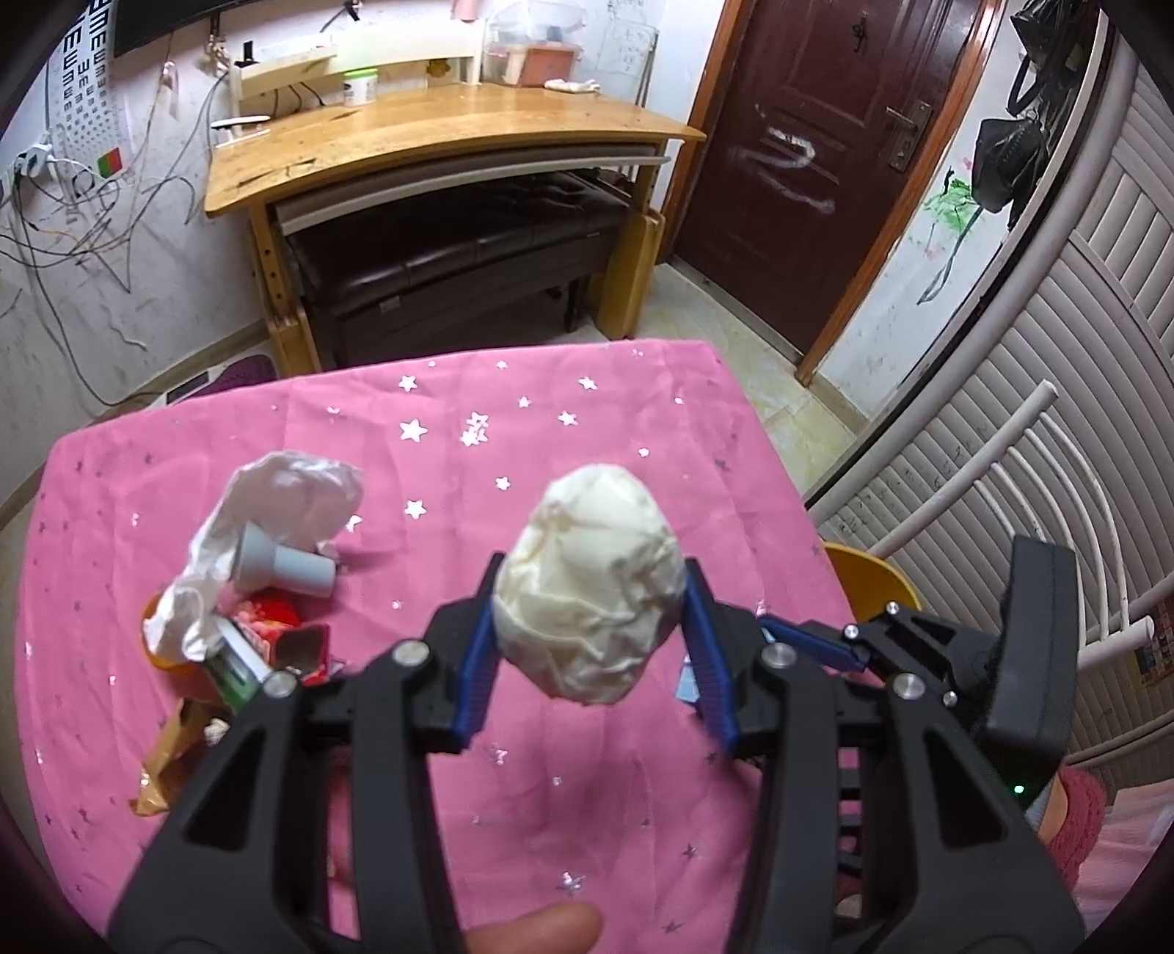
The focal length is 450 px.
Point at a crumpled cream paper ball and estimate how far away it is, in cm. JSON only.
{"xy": [591, 579], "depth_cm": 9.4}
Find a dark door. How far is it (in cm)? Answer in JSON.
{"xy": [829, 147], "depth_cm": 107.7}
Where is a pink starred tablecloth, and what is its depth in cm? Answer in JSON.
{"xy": [557, 410], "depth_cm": 27.2}
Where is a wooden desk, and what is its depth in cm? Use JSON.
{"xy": [439, 139], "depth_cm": 59.3}
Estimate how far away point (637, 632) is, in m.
0.10
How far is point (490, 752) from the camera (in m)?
0.16
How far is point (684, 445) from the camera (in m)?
0.28
